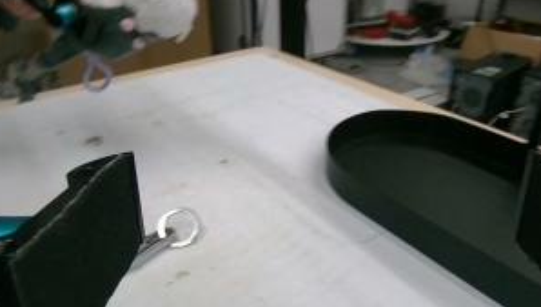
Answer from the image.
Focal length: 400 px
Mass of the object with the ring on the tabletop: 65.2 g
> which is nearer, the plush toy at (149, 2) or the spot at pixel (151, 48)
plush toy at (149, 2)
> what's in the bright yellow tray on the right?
Tray is black, not yellow.
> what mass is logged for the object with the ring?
It's logged as 65.2 g.
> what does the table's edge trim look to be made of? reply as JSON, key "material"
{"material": "wood"}
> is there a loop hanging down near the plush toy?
Yes, a light purple loop hangs below it.
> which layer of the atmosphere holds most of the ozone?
Most of the ozone is in the stratosphere.
